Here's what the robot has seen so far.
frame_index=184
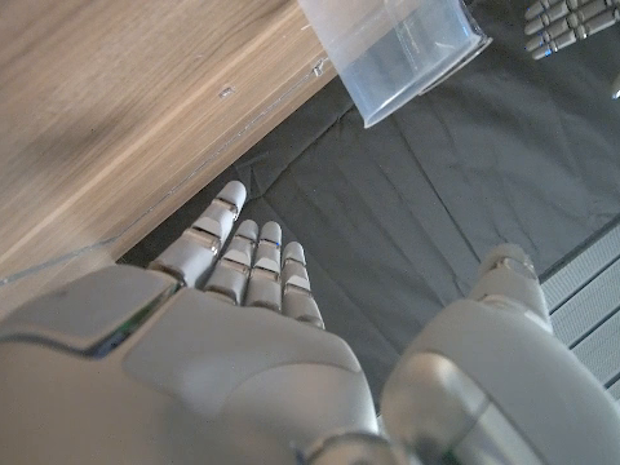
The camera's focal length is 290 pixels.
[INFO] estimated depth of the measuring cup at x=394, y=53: 162 millimetres
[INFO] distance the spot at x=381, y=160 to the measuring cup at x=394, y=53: 659 millimetres
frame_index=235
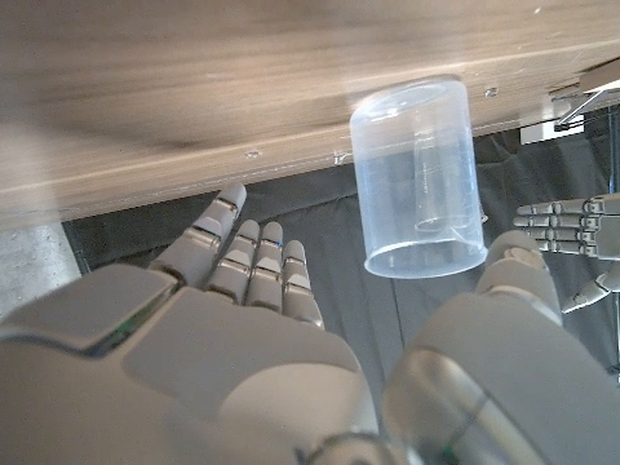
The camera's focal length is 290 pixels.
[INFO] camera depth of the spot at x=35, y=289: 604 millimetres
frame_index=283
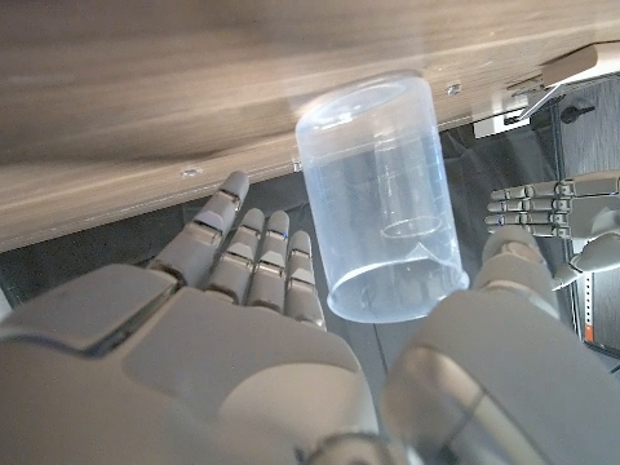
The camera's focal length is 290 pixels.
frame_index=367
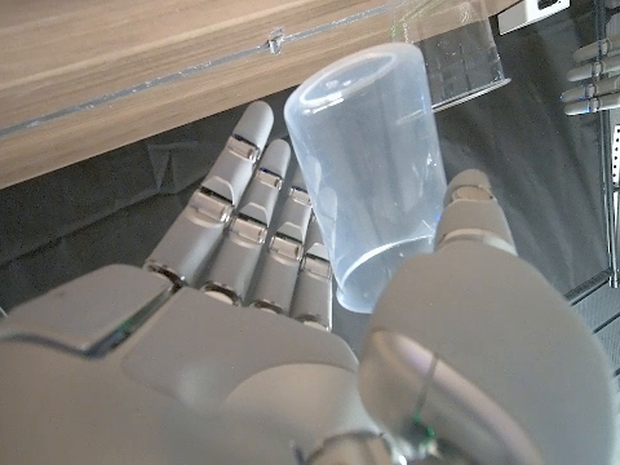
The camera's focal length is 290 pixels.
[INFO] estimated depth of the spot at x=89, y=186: 537 millimetres
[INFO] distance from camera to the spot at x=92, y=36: 194 millimetres
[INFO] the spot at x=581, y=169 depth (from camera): 912 millimetres
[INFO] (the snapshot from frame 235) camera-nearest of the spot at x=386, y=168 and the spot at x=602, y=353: The spot at x=386, y=168
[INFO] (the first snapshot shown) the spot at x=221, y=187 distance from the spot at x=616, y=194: 1198 millimetres
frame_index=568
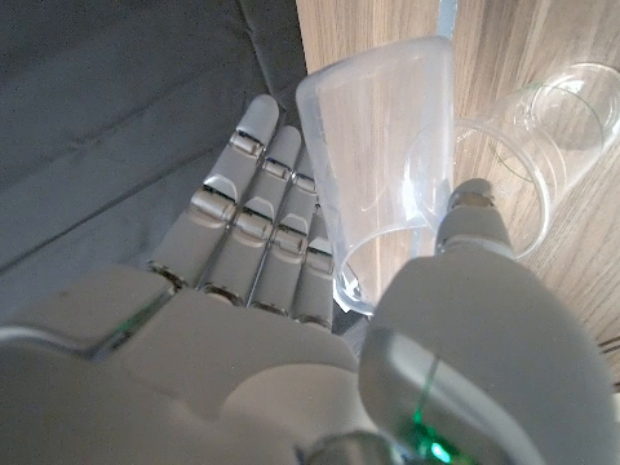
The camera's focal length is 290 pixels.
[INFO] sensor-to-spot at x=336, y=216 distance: 119 millimetres
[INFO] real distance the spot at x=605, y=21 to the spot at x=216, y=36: 404 millimetres
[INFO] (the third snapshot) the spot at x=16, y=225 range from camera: 240 millimetres
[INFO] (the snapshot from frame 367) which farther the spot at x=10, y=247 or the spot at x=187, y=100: The spot at x=10, y=247
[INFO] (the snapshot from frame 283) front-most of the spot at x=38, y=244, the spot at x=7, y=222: The spot at x=7, y=222
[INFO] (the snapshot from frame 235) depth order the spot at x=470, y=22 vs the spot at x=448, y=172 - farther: The spot at x=448, y=172
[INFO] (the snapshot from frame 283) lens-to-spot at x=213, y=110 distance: 101 millimetres
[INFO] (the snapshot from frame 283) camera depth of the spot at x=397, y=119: 119 millimetres
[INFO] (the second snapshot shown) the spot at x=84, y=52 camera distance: 68 millimetres
